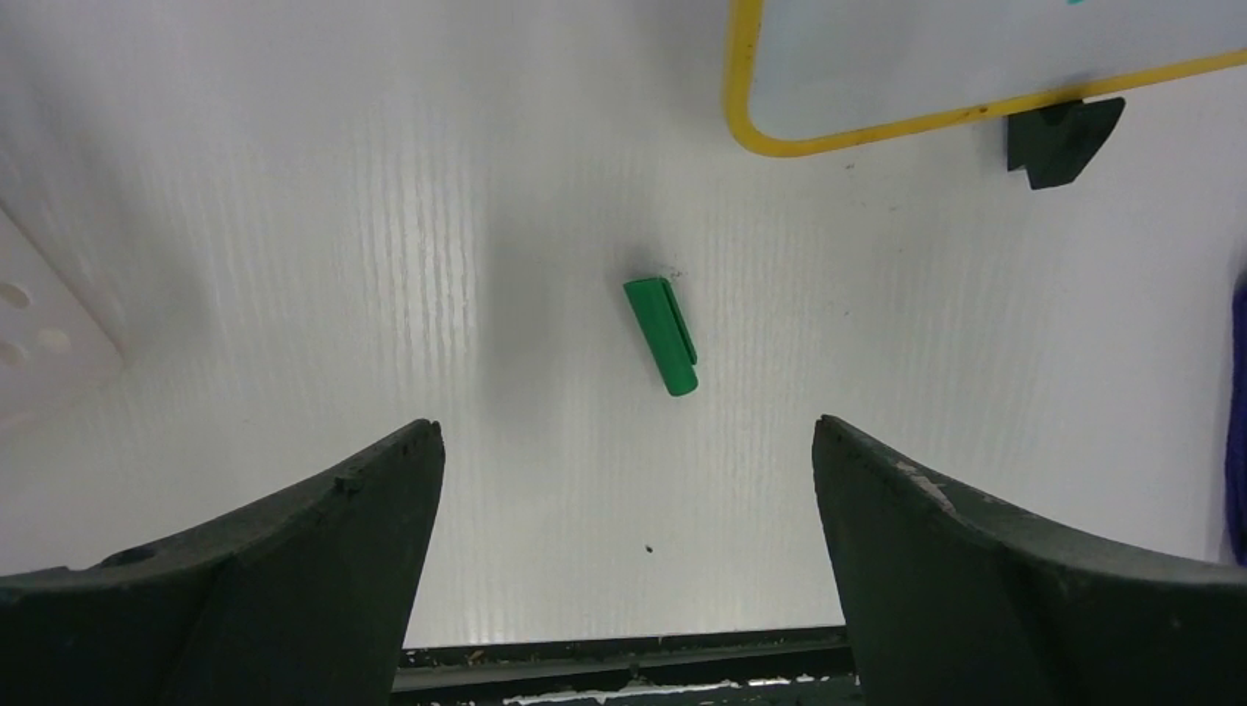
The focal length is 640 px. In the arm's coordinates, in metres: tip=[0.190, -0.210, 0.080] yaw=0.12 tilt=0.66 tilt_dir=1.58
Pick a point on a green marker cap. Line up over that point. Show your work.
Green marker cap: pixel (652, 297)
Where the gripper would land: (608, 363)
Error right in the image ≈ 0.014 m
Error up in the image ≈ 0.024 m
Image right, in the arm's axes = (cos(yaw), sin(yaw)) = (cos(0.12), sin(0.12)) = (0.993, 0.120)
Image up, in the arm's axes = (-sin(yaw), cos(yaw)) = (-0.120, 0.993)
Move = error right * image right + error up * image up = 0.014 * (0.993, 0.120) + 0.024 * (-0.120, 0.993) = (0.011, 0.026) m
Goal = tip + move = (0.190, -0.210) + (0.011, 0.026) = (0.201, -0.184) m
Distance to move = sqrt(0.011^2 + 0.026^2) = 0.028 m
Lined up to begin with (within 0.02 m)? 0.028 >= 0.02, so no
